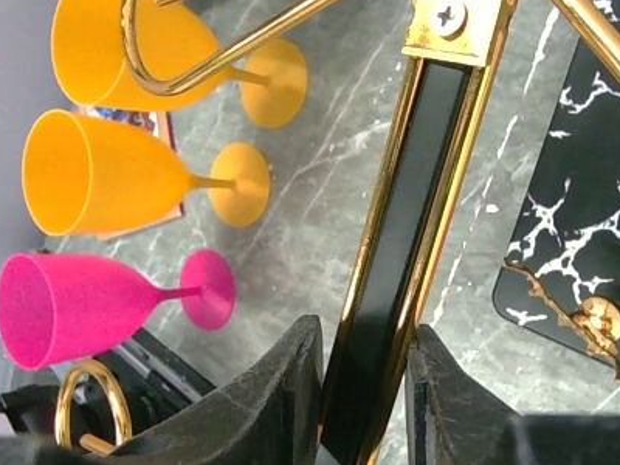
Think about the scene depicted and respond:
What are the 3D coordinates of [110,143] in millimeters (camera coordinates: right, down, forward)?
(-127, -57, 416)

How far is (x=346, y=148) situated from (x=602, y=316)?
0.231 metres

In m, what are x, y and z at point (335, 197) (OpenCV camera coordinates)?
(0.021, -0.027, 0.485)

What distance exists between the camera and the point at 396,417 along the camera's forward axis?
0.449m

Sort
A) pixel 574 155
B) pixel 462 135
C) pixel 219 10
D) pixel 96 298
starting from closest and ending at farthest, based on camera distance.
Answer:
pixel 462 135, pixel 574 155, pixel 96 298, pixel 219 10

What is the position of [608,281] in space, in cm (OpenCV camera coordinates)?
(17.3, 2.8, 33.3)

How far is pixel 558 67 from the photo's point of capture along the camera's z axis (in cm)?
37.0

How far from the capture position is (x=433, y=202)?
0.120m

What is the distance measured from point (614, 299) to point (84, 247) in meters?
0.572

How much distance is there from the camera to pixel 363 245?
131 millimetres

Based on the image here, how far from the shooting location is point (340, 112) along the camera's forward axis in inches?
18.92

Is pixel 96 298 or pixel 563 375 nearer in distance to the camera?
pixel 563 375

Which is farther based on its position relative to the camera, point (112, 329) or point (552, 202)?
point (112, 329)

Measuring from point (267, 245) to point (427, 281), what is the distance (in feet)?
1.352

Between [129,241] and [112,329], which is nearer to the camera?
[112,329]

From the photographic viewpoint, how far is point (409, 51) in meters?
0.119

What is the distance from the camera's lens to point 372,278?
12.9cm

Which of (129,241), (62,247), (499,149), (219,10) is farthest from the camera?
(62,247)

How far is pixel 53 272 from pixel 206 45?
18.7cm

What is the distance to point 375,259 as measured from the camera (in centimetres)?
12.8

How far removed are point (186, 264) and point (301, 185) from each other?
0.519 ft

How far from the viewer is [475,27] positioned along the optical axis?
0.360 feet

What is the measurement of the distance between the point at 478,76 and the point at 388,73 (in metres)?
0.351
